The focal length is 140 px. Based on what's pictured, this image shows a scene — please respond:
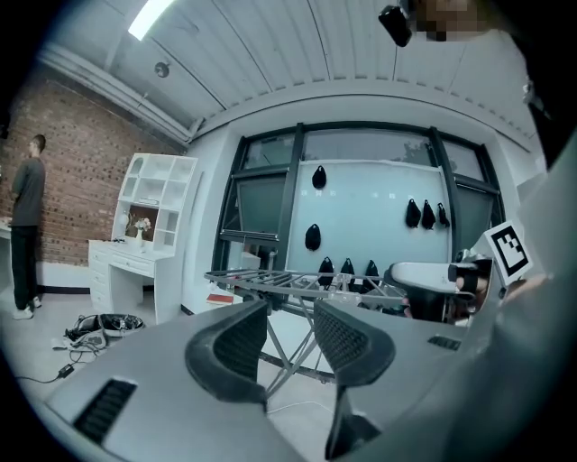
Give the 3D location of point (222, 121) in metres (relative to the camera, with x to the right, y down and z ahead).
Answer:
(-1.048, -1.663, 1.590)

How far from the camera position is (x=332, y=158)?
4.574ft

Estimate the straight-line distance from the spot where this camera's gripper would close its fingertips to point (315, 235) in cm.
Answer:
118.6

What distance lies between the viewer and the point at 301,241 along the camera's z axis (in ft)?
4.46

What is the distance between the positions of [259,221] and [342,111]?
1.64 metres

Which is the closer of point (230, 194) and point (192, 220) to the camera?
point (192, 220)

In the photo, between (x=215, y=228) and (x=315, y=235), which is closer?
(x=315, y=235)

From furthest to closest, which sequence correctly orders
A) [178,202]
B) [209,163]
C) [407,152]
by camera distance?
1. [209,163]
2. [178,202]
3. [407,152]

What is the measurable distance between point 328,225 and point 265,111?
160.7 cm

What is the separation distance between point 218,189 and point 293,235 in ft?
3.73

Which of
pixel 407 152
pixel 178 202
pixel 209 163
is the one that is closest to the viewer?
pixel 407 152

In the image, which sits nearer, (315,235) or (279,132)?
(315,235)

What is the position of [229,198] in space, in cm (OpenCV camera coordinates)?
(-83.1, -43.9, 169.6)

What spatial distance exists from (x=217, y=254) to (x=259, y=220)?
70.8 centimetres

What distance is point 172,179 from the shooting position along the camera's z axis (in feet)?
4.14

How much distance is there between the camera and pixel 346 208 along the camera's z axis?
1254mm

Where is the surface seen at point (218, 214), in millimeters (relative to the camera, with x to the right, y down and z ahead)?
(-949, -229, 1637)

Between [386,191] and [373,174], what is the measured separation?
8.57 inches

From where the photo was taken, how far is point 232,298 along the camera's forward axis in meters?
1.27

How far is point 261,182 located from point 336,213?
39.84 inches

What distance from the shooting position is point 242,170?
1671mm

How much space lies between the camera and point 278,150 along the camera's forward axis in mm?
1701

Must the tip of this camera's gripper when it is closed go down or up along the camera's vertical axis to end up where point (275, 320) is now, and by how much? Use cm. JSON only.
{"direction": "down", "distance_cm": 73.9}

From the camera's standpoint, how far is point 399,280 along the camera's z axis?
13.5 cm

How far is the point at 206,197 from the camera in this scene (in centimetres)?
145.2

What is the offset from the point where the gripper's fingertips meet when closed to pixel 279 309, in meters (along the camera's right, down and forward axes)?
(-0.138, 0.722, 1.138)

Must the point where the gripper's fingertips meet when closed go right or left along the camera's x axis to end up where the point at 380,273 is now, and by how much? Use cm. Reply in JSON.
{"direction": "right", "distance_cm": 78.1}
